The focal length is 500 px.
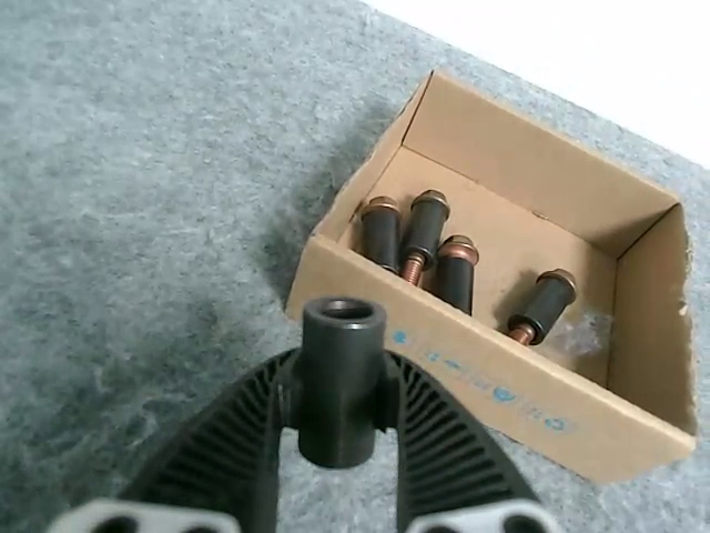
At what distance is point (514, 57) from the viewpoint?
40.2cm

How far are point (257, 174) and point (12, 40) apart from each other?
14.8cm

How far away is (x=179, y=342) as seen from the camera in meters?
0.19

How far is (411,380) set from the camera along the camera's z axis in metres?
0.11

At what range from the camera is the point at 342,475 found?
178mm

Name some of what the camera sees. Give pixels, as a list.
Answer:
- cardboard box (356, 291)

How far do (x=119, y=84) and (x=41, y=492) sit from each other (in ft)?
0.66

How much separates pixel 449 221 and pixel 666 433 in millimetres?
145

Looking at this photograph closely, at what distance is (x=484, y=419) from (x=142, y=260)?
0.503ft

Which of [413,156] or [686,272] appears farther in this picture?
[413,156]

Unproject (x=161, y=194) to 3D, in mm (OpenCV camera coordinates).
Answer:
(-94, -33, 228)

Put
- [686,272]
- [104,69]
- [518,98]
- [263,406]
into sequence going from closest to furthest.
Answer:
[263,406] → [686,272] → [104,69] → [518,98]

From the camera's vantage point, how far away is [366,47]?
36.3cm

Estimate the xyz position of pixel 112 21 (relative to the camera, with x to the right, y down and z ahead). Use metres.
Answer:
(-0.150, -0.144, 0.293)

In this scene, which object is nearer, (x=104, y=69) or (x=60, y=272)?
(x=60, y=272)

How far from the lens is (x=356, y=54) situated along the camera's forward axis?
1.156 ft

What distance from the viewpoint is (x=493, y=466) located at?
0.09 meters

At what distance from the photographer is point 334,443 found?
0.368 feet
